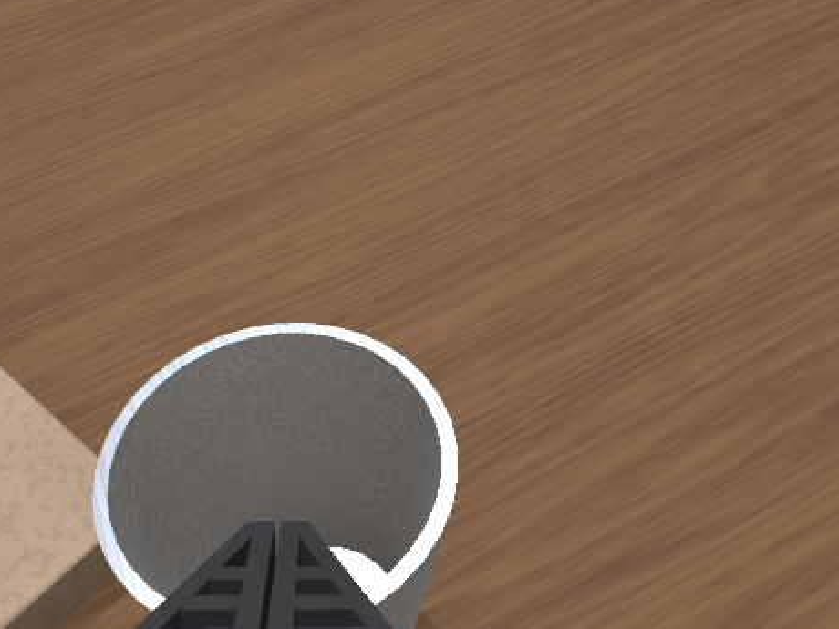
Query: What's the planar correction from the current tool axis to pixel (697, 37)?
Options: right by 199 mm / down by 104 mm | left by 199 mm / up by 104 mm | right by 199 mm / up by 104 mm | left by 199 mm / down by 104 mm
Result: right by 199 mm / up by 104 mm
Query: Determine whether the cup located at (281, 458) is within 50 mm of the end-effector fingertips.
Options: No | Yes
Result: No
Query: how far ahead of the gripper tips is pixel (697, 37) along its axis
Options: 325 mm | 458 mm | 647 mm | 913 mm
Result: 325 mm
